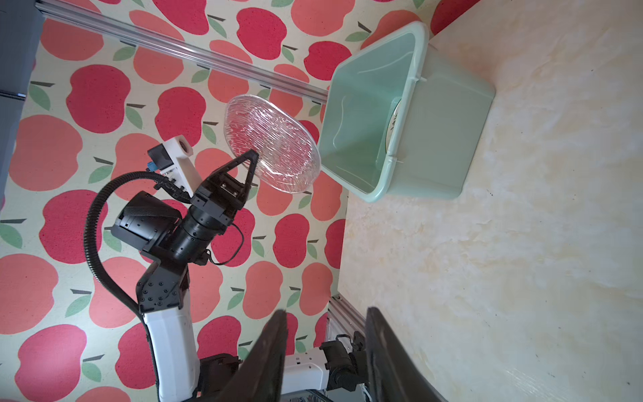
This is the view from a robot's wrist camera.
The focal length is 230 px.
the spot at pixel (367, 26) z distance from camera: 56.2 cm.
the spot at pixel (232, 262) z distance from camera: 75.9 cm.
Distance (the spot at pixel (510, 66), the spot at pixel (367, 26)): 33.6 cm.
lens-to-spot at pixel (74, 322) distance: 60.5 cm.
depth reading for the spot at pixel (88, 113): 62.7 cm.
